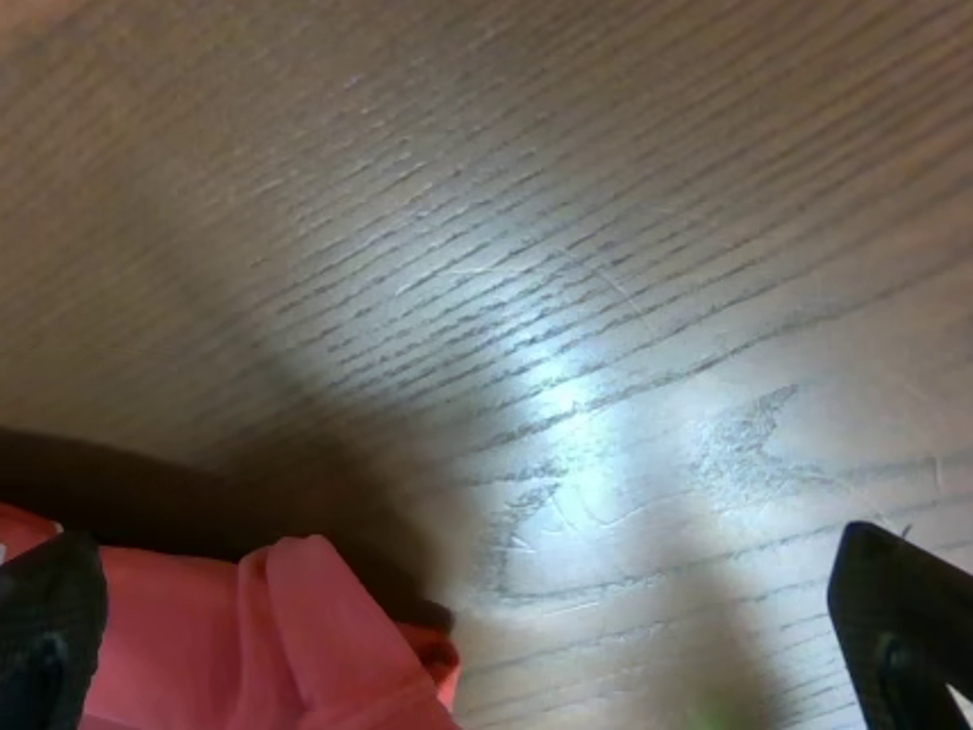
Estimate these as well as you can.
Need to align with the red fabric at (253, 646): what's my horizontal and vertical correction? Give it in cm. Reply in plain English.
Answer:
The alignment correction needed for the red fabric at (253, 646) in the gripper's own frame is 6.2 centimeters to the left and 10.8 centimeters down.
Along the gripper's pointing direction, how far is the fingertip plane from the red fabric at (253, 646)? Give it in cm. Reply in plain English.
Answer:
The approach-axis offset between the TCP and the red fabric at (253, 646) is 8.5 centimeters.
